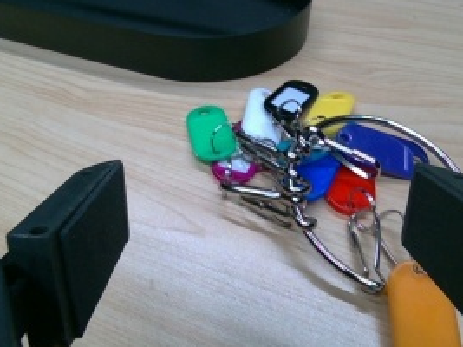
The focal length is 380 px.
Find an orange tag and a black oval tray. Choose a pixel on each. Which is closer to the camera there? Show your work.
Orange tag: at (427, 339), depth ≈ 12.1 cm
Black oval tray: at (184, 19), depth ≈ 29.2 cm
Depths: 12.1 < 29.2
Closer to the camera: orange tag
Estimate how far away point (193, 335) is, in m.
0.129
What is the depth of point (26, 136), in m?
0.200
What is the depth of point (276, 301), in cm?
13.8
